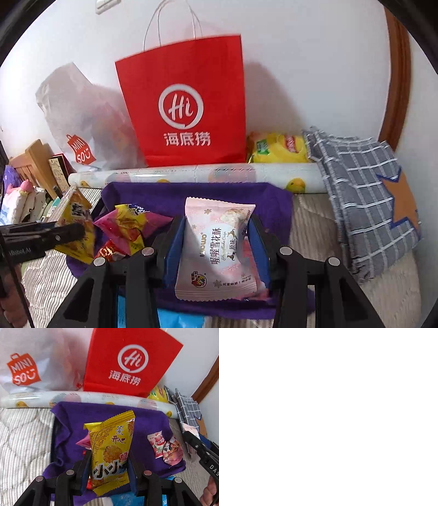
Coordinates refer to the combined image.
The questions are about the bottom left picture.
Which is the closer of the two, the surface at (34, 356) or the yellow cracker packet located at (111, 446)?
=> yellow cracker packet located at (111, 446)
Tell which is farther away: the purple cloth-lined box located at (66, 419) or the surface at (190, 433).
=> purple cloth-lined box located at (66, 419)
Give me the direct distance from the purple cloth-lined box located at (66, 419) to the yellow cracker packet located at (111, 446). Report lengths in centimeters. Just the number.
=> 17
What distance separates the surface at (165, 492) from the surface at (34, 356) (centimeters)? Just the number.
=> 30
